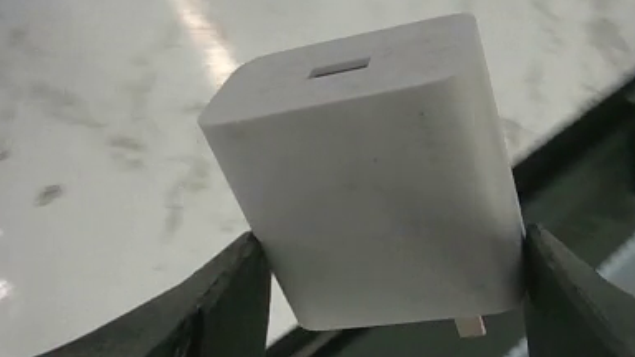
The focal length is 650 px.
**Question:** Could you tell me whether the boxy white plug would fit into a gap 10 centimetres wide? Return a boolean.
**Answer:** true

